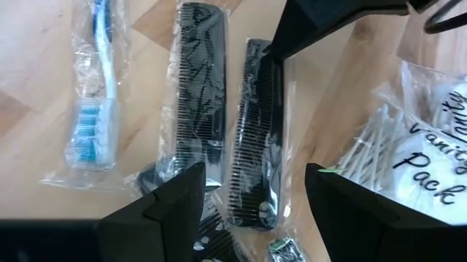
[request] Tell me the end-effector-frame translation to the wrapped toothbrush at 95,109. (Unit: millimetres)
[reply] 85 millimetres to the left, 22 millimetres up and 28 millimetres forward
